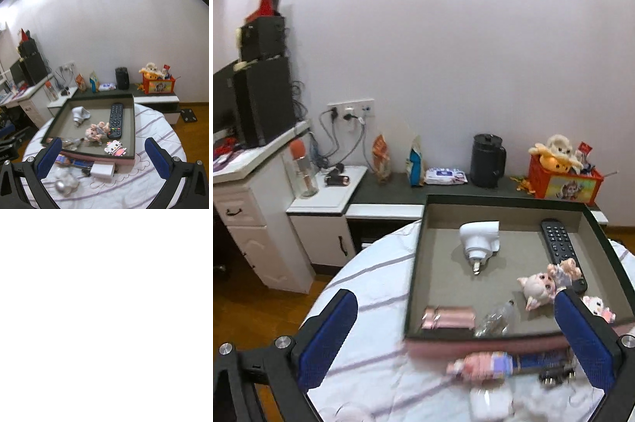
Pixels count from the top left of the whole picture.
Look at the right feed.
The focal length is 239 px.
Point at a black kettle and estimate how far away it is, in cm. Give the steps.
Location: (487, 161)
Edge pixels: (485, 188), (491, 133)
Size in pixels = √((491 - 485)² + (188 - 133)²) = 55 px
Real size ≈ 25.6 cm
Depth = focal length × real size / size in pixels = 239 × 25.6 / 55 = 111.2 cm
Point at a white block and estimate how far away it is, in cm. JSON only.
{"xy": [490, 403], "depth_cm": 18.0}
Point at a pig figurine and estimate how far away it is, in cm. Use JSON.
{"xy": [541, 285], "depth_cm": 26.7}
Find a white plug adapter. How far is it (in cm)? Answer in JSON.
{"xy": [479, 241], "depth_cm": 32.1}
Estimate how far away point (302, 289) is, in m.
1.017
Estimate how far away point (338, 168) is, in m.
1.089
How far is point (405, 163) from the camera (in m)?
1.175
